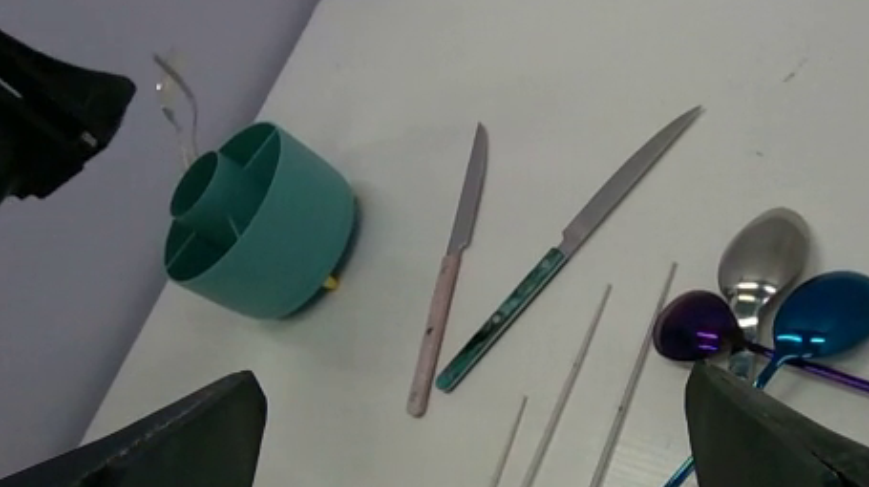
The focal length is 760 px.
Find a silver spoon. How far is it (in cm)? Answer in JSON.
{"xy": [766, 256], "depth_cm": 35.5}
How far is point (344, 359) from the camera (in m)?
0.554
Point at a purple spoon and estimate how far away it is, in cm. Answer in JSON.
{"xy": [684, 329], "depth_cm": 36.6}
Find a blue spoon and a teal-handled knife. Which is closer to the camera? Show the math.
Blue spoon: pixel (833, 310), depth ≈ 32.2 cm
Teal-handled knife: pixel (638, 165), depth ≈ 45.3 cm
Comparison: 32.2 < 45.3
Closer to the camera: blue spoon
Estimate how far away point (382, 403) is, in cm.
50.5
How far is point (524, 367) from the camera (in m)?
0.441
